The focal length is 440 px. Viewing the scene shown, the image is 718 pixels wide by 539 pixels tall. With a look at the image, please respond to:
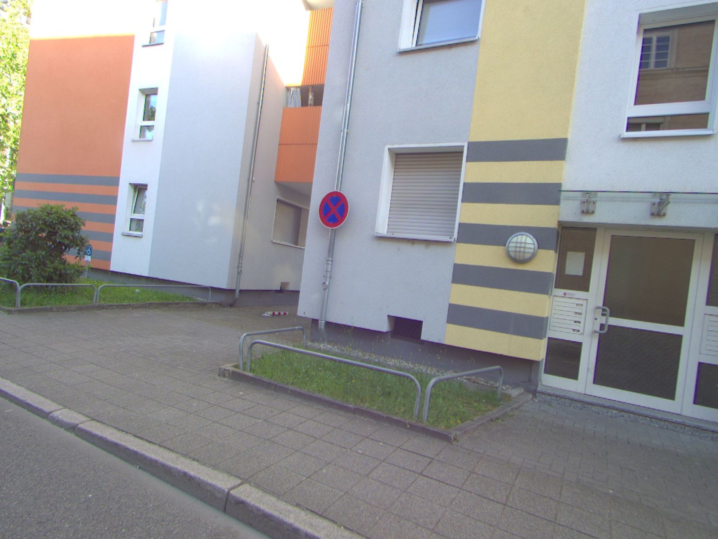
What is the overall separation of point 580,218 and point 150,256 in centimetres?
1142

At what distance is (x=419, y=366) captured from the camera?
6.48 metres

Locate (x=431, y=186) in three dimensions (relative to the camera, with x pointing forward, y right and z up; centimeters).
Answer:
(693, 111, 124)

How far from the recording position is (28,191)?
1512cm

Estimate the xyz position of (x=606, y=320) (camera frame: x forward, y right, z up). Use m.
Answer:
(5.89, 3.19, -0.63)

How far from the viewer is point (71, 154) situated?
47.0ft

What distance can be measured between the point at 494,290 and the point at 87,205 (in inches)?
527

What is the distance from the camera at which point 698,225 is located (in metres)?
5.23

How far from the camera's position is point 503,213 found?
6.14 metres

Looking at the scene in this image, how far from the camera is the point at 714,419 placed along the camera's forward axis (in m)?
5.34

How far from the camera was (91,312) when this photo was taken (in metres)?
8.69

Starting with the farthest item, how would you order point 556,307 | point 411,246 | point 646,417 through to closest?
1. point 411,246
2. point 556,307
3. point 646,417

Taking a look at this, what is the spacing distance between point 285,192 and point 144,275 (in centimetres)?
484

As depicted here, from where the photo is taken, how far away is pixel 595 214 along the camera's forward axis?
5661mm

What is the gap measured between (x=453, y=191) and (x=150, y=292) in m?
8.16

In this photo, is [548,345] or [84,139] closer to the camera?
[548,345]

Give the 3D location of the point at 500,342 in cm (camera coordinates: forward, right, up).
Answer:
(603, 189, -95)

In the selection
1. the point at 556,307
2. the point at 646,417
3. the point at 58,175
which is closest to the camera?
the point at 646,417

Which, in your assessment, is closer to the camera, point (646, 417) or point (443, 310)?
point (646, 417)

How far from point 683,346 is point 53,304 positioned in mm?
10221

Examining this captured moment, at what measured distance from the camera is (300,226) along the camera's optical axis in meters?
15.5

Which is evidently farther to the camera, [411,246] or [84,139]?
[84,139]

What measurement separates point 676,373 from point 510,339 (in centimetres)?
189
